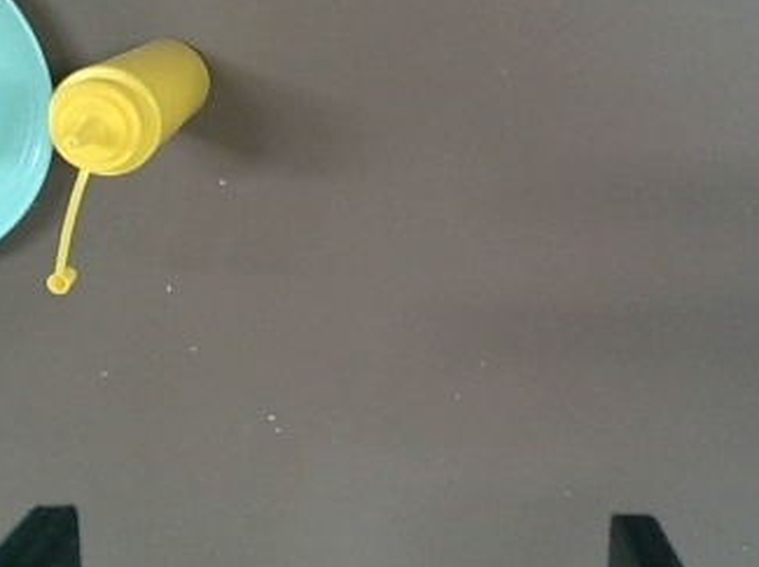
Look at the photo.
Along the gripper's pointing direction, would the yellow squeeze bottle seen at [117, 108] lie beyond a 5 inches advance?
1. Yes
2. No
1. Yes
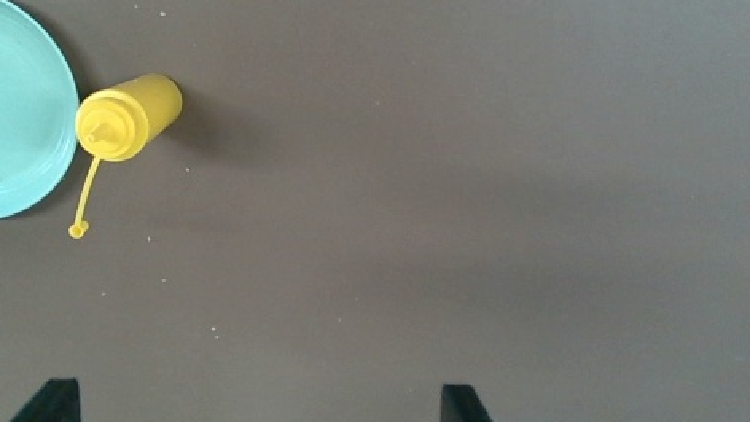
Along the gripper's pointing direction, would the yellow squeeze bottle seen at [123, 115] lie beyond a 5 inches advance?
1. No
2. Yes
2. Yes
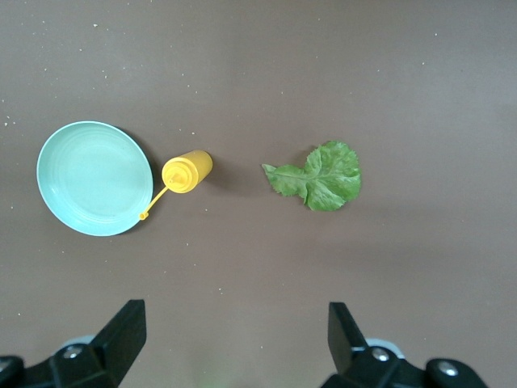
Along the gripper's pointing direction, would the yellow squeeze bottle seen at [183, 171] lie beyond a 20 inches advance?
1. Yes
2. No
2. No
